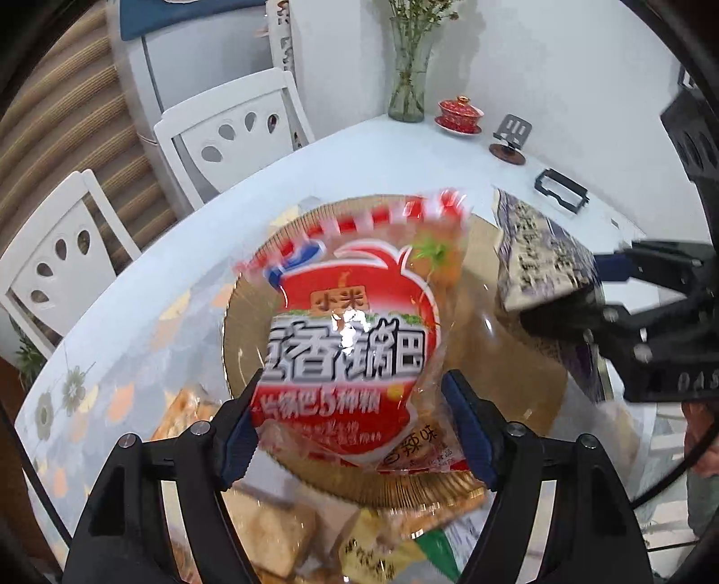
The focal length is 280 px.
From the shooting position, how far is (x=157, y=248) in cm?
35.6

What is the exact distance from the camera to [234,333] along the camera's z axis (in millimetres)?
187

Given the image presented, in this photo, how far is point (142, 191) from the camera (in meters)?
1.104

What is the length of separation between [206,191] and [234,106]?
20.6cm

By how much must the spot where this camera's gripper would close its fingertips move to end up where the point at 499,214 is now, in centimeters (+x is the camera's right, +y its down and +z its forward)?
(8.3, -8.4, 0.8)

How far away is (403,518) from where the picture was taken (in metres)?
0.143

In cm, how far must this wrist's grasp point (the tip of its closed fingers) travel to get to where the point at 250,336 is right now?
10.3

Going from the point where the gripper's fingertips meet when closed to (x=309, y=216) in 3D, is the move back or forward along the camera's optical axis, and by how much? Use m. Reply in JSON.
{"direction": "forward", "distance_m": 0.122}

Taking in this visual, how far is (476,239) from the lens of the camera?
0.827 feet

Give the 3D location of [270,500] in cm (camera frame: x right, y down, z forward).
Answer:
(-6.3, 14.6, 15.6)

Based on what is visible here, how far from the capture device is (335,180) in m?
0.427

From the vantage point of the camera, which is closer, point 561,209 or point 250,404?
point 250,404

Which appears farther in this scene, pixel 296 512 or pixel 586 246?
pixel 586 246

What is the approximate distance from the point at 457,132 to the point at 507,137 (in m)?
0.119

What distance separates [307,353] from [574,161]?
0.739 metres

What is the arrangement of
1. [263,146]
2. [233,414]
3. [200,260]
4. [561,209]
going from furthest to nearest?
[263,146]
[561,209]
[200,260]
[233,414]

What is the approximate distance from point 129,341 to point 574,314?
0.426m

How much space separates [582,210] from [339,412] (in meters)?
0.623

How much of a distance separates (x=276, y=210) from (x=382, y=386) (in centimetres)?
36.7

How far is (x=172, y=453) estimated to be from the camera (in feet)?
0.196

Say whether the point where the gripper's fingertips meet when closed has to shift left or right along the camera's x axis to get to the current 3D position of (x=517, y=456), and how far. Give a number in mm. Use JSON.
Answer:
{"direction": "right", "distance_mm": 43}

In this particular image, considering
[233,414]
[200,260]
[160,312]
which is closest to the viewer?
[233,414]

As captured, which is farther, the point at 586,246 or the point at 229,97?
the point at 229,97

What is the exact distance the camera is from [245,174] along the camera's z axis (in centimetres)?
55.1

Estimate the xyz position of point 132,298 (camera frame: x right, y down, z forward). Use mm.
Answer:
(-325, -3, 303)

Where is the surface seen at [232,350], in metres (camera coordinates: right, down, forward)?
(-0.087, 0.035, 0.178)

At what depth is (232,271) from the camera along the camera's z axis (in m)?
0.314
